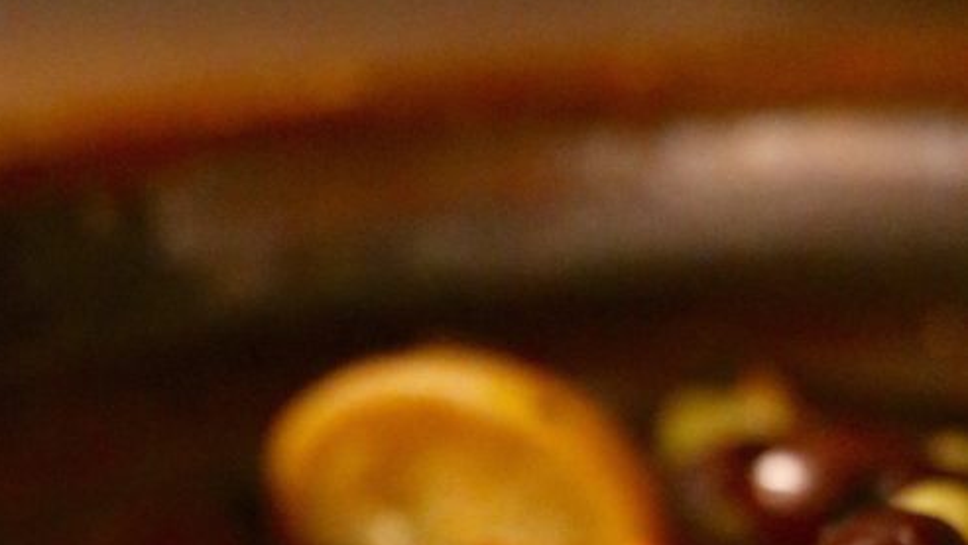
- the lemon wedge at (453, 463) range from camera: 0.33 meters
